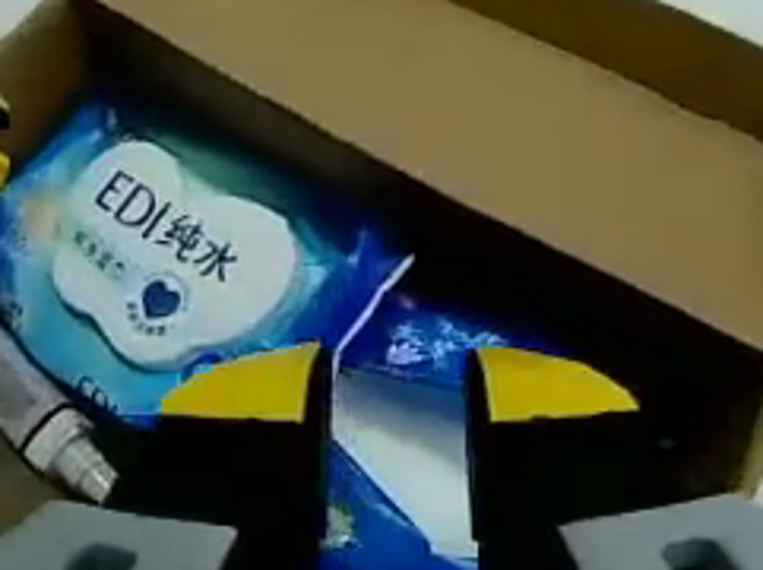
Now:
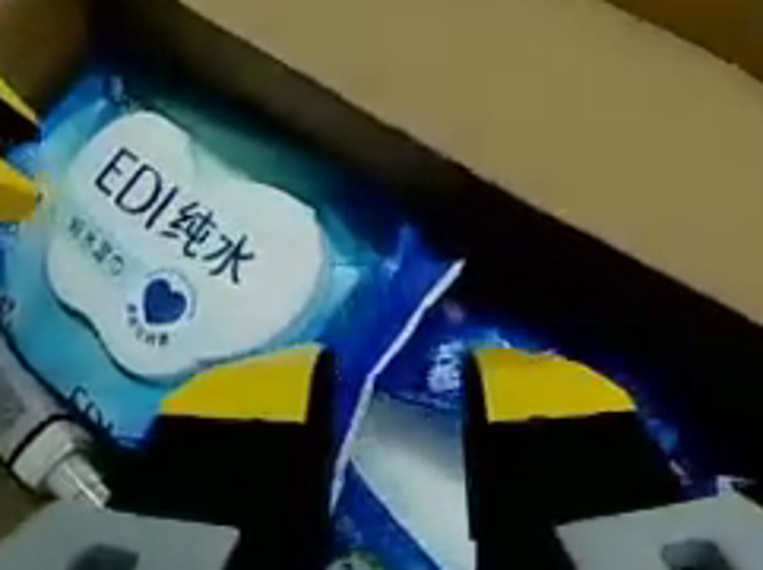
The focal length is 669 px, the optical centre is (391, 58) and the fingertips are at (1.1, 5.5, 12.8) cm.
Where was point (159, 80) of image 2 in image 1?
[150, 112]
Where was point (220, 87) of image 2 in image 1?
[203, 116]
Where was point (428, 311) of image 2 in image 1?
[385, 297]
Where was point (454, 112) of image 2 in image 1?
[408, 135]
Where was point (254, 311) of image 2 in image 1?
[239, 304]
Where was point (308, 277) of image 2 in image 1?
[284, 274]
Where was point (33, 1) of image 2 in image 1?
[36, 44]
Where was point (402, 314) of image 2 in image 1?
[363, 301]
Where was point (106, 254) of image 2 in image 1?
[107, 262]
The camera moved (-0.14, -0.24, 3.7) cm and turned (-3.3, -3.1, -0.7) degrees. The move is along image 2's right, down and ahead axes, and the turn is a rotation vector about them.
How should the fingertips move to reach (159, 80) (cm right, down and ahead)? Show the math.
In image 1: (150, 112)
Lens distortion: too large to triangulate
Depth ≈ 24.1 cm
Right of the camera ≈ -8.7 cm
Down from the camera ≈ 0.8 cm
Offset = (right, down, depth) - fingertips = (-8.7, 0.8, 24.1) - (1.1, 5.5, 12.8) = (-9.8, -4.7, 11.3) cm
Between the fingers? no
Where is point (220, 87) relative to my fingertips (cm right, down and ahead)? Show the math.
In image 1: (203, 116)
Lens distortion: too large to triangulate
Depth ≈ 21.2 cm
Right of the camera ≈ -5.6 cm
Down from the camera ≈ 0.9 cm
Offset = (right, down, depth) - fingertips = (-5.6, 0.9, 21.2) - (1.1, 5.5, 12.8) = (-6.7, -4.6, 8.4) cm
Between the fingers? no
